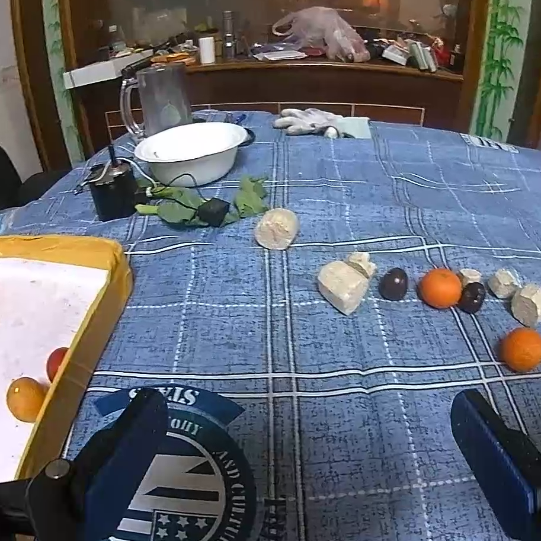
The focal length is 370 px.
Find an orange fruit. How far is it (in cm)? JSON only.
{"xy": [439, 290], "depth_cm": 28.5}
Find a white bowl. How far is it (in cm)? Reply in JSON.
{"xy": [205, 161], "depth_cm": 40.6}
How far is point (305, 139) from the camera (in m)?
0.55
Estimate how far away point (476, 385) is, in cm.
23.9
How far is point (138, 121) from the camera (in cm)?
95.8
